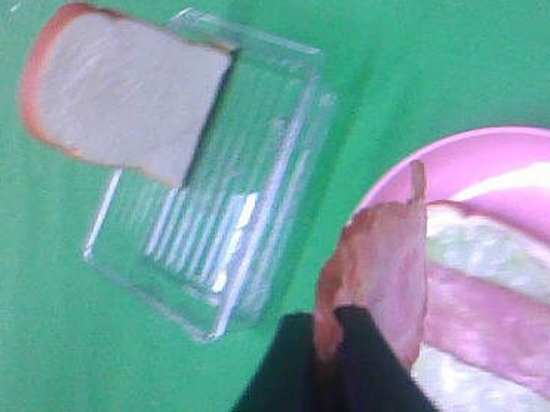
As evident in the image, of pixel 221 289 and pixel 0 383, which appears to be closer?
pixel 221 289

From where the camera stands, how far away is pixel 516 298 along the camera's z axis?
0.372m

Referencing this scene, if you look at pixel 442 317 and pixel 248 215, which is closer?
pixel 442 317

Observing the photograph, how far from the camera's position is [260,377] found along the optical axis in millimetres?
96

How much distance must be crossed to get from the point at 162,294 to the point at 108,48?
17.8cm

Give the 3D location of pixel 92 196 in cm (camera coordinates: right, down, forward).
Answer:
(-14.4, -0.8, 59.7)

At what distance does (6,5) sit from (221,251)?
1.149ft

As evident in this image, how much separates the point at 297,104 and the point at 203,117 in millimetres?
74

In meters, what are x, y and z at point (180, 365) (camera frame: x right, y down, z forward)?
(-0.066, 0.110, 0.526)

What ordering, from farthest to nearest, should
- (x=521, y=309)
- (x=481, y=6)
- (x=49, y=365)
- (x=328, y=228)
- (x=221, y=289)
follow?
(x=49, y=365), (x=221, y=289), (x=328, y=228), (x=481, y=6), (x=521, y=309)

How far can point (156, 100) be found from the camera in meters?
0.495

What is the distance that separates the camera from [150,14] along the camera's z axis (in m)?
0.589

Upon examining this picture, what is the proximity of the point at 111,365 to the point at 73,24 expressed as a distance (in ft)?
0.836

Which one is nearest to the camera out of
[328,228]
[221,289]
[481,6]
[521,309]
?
[521,309]

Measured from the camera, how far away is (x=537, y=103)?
1.341 ft

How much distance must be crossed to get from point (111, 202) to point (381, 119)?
0.763ft

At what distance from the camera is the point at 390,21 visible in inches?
18.42

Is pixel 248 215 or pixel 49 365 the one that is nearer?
pixel 248 215

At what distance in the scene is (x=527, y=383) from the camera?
36.6 cm

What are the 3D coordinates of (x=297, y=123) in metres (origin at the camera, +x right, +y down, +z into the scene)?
(0.015, -0.055, 0.490)

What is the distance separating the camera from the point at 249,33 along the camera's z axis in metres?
0.526

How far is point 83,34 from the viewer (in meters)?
0.450

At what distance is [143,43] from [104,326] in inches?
8.73
